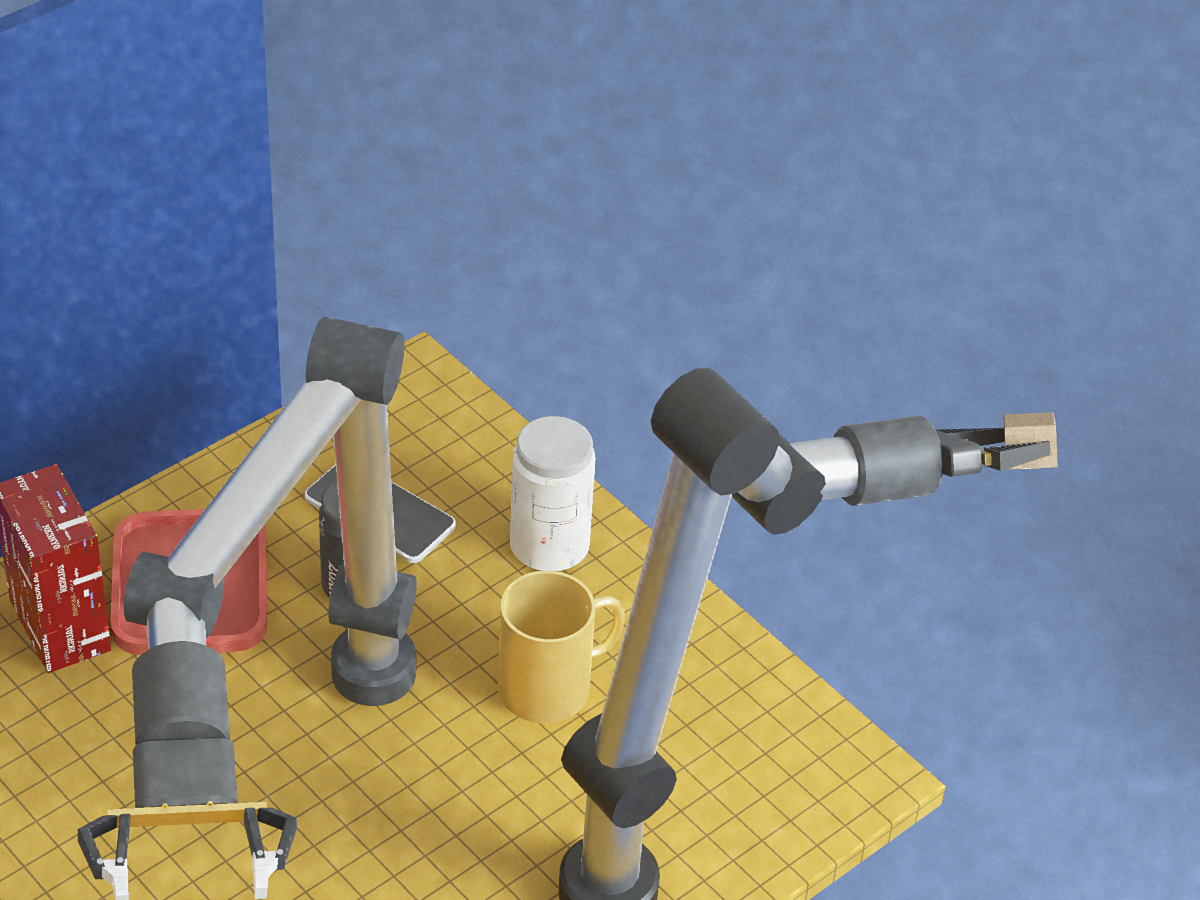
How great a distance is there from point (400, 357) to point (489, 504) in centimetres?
50.2

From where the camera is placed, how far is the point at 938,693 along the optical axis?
3393mm

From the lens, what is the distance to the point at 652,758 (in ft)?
7.396

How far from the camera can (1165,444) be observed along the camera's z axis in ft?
12.183

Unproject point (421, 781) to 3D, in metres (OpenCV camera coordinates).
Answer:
(-0.159, 0.296, 2.482)

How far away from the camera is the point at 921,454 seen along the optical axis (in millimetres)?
2301

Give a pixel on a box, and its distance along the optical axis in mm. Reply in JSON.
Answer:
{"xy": [53, 568], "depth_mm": 2457}

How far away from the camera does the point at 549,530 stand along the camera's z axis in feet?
8.583

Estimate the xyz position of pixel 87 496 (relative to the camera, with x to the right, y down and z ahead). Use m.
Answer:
(-0.579, 0.053, 3.139)

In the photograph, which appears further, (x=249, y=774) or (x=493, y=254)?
(x=493, y=254)

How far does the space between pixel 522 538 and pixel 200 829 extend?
0.425 meters

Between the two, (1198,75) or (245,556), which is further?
(1198,75)

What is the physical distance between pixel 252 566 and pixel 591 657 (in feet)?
1.163

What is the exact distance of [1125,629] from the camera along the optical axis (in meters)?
3.480

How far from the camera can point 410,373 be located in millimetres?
2846

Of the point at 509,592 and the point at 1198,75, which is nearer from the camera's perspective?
the point at 509,592

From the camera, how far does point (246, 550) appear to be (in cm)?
266.1

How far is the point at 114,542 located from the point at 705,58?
1857mm
